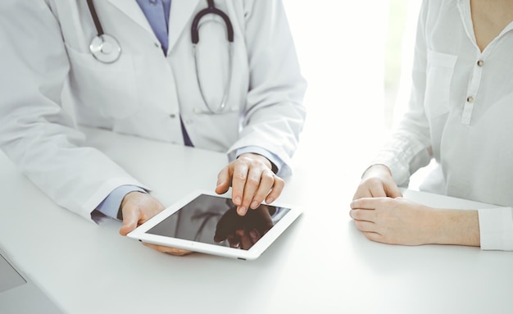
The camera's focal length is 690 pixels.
Is the tablet computer nearer to the camera than the point at (266, 143), or the other way round? -> The tablet computer
Looking at this photo, is the point at (1, 29) farther from the camera than the point at (451, 246)? True or false? -> True
Could you estimate how far the point at (73, 166) is from the camera, in metres? -> 1.09 metres
What is the true 3D distance from the point at (451, 246) to the tablet computer at pixel (216, 225), in metres? -> 0.32 metres
Please determine how far apart the point at (1, 29) and the point at (266, 143) are. (in metres) -> 0.47 metres
